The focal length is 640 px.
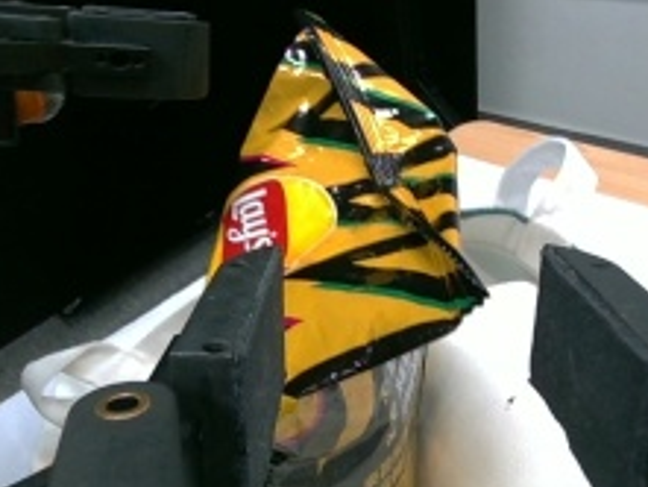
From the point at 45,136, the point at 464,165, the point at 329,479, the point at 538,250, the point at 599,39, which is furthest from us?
the point at 599,39

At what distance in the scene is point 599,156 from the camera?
1.703 feet

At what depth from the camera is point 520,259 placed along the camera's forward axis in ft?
1.013

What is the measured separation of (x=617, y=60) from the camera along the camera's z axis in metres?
1.428

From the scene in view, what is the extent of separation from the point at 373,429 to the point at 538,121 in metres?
1.646

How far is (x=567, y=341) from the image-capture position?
0.293 feet

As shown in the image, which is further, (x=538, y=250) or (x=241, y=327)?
(x=538, y=250)

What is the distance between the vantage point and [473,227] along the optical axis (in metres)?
0.310

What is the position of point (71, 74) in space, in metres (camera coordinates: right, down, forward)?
(-0.078, -0.053, 0.203)

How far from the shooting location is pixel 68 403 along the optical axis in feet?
0.991

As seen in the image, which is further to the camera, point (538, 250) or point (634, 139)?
point (634, 139)

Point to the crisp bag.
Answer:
(353, 212)

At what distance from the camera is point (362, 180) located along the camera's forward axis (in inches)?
7.26

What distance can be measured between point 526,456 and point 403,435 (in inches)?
2.40

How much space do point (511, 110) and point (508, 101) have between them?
26mm

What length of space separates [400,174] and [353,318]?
45mm

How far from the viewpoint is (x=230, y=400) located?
0.076m

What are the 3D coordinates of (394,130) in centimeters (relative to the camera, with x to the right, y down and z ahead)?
(2.1, -3.3, 18.8)
